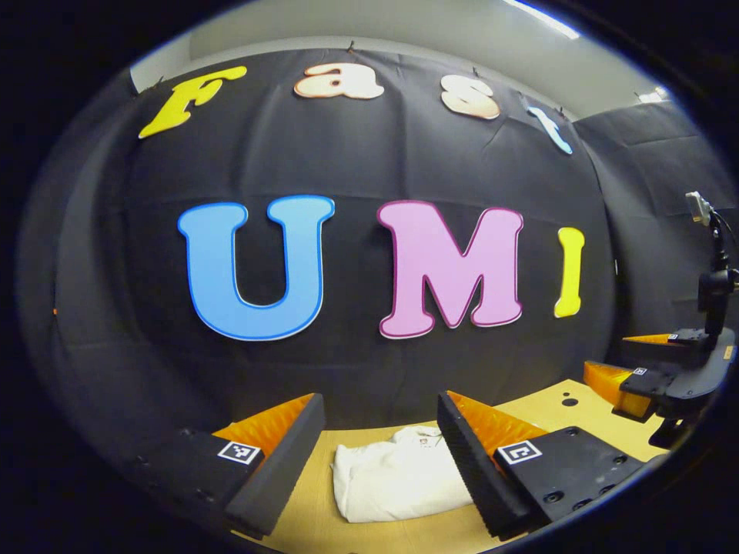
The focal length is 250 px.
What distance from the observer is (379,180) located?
0.471 m

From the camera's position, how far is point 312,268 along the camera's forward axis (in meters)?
0.461

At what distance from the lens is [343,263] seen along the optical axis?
18.53 inches

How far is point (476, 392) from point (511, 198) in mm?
564

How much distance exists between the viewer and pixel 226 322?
442 millimetres

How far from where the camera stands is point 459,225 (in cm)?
48.5

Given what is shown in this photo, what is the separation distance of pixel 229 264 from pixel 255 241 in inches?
3.00

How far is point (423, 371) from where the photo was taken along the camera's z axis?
0.508 m

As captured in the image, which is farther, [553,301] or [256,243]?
[553,301]

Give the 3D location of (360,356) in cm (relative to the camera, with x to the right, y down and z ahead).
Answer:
(-2.0, 18.8, 48.8)

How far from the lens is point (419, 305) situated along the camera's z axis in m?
0.481

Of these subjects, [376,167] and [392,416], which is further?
[392,416]

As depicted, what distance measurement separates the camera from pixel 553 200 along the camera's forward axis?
1.672 ft

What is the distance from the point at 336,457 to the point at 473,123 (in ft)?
3.253

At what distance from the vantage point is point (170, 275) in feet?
1.401

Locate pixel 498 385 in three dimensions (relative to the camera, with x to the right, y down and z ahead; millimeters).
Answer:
(343, 330, 534)

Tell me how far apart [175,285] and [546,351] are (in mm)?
977

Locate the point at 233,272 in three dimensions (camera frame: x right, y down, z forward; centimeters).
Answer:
(-27.4, -1.1, 44.1)

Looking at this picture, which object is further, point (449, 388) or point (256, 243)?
point (449, 388)

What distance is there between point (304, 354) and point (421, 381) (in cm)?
27.3

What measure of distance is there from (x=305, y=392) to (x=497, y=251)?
1.855 feet
